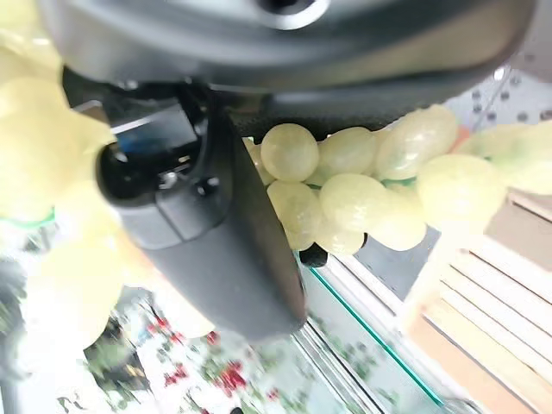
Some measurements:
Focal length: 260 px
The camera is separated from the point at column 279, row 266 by 8.0 centimetres.
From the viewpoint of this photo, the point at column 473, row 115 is 31.1 centimetres away.
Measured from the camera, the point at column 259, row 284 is 7.6 centimetres away.
